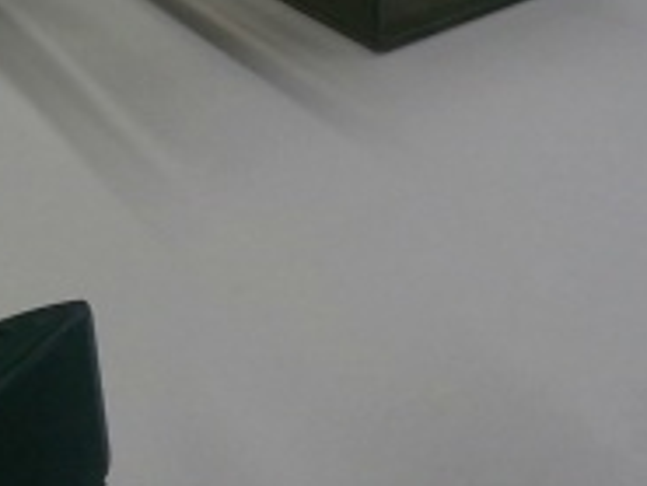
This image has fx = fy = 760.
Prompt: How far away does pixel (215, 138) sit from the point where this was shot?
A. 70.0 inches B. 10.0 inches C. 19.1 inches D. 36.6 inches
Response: B

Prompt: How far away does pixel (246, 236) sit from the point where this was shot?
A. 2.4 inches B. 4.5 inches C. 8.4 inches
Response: C

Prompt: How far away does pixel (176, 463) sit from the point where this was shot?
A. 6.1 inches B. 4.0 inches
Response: A

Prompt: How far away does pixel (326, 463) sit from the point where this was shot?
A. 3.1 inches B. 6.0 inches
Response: B

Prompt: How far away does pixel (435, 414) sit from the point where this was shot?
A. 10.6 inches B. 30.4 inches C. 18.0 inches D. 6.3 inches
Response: D

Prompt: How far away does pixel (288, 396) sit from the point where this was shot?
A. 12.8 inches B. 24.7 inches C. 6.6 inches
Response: C

